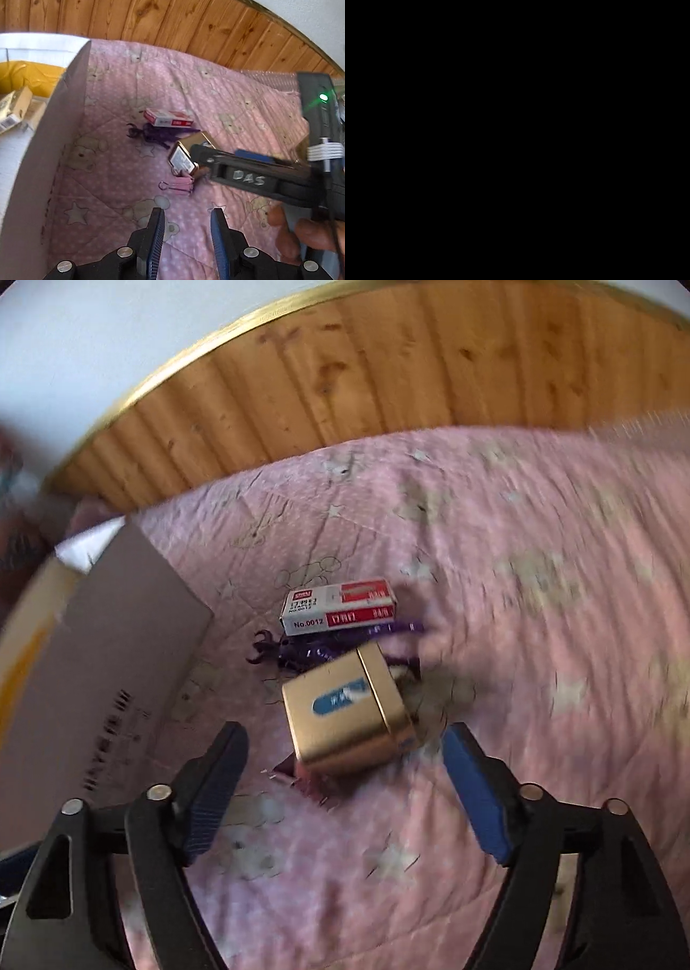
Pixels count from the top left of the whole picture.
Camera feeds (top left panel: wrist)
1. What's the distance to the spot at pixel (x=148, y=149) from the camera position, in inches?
11.1 in from the camera.
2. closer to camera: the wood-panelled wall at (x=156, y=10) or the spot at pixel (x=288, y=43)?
The wood-panelled wall at (x=156, y=10) is closest.
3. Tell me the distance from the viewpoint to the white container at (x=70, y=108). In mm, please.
Roughly 198 mm from the viewpoint.
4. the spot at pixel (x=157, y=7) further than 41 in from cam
nope
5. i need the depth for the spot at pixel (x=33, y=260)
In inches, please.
It's 4.0 in away.
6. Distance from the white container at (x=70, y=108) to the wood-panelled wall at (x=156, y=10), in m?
0.378 m
